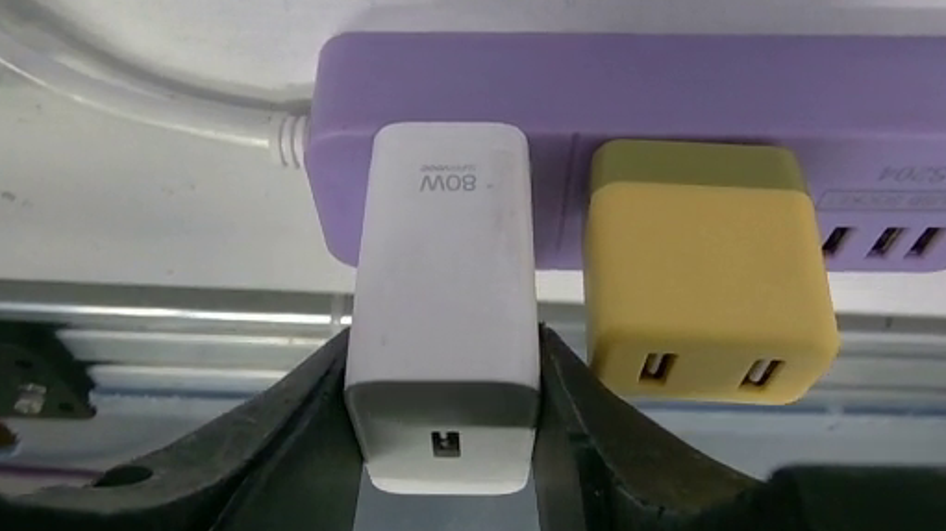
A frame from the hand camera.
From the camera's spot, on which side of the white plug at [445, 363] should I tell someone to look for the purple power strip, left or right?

right

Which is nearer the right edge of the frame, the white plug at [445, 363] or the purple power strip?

the purple power strip

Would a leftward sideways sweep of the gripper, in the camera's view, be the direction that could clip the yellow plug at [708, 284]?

no

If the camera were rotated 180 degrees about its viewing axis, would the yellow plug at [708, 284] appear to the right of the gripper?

no

